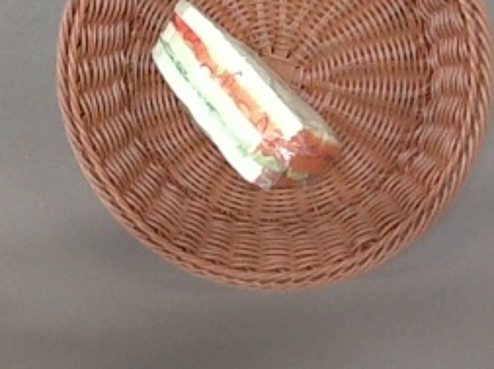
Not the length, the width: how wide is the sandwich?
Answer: 2.2 in
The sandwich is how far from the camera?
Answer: 18.3 in
